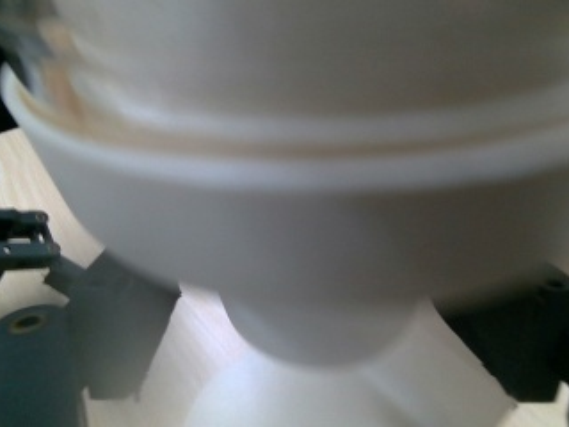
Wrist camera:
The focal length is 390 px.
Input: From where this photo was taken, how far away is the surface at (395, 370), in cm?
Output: About 19.8 centimeters.
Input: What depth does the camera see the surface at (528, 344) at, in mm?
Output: About 70 millimeters.
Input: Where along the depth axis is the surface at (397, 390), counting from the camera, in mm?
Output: About 189 millimeters.
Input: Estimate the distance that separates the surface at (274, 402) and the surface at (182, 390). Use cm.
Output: About 5.3 centimeters.
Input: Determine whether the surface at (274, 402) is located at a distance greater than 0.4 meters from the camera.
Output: No.
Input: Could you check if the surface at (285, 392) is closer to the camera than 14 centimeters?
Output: No.
